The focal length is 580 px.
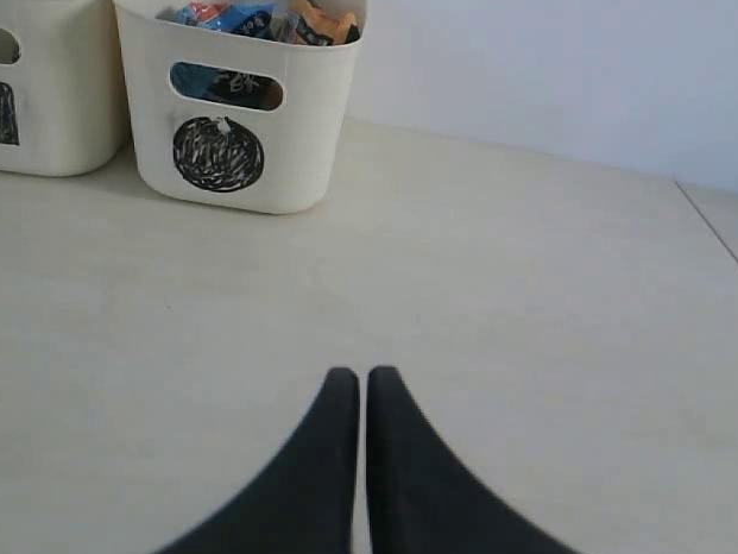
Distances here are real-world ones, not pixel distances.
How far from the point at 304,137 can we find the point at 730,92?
47.4 centimetres

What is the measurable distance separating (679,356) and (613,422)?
10.3 centimetres

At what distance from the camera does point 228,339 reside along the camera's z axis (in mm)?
369

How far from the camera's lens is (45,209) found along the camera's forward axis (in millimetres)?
440

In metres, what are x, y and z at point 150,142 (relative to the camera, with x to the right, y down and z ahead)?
(-0.165, -0.102, 0.441)

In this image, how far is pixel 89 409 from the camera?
313 millimetres

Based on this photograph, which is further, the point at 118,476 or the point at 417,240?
the point at 417,240

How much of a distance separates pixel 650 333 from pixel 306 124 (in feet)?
0.995

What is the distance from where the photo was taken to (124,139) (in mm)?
513

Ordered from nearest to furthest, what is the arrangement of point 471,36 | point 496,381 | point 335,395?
point 335,395, point 496,381, point 471,36

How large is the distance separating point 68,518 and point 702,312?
468 millimetres

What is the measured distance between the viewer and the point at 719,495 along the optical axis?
1.117ft

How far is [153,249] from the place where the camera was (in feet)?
1.396

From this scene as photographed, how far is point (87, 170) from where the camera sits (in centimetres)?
48.0

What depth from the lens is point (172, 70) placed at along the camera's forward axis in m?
0.402

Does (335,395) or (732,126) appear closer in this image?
(335,395)

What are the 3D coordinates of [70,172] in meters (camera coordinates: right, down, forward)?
(-0.239, -0.084, 0.471)

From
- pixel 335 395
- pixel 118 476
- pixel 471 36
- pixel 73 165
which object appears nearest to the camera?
pixel 335 395

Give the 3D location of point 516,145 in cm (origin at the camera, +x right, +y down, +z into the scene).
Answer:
(17.0, -15.1, 67.0)

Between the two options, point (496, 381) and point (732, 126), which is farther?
point (732, 126)

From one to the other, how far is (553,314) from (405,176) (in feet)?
0.703

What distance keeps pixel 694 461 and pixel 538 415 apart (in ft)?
0.308

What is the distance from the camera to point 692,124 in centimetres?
64.0
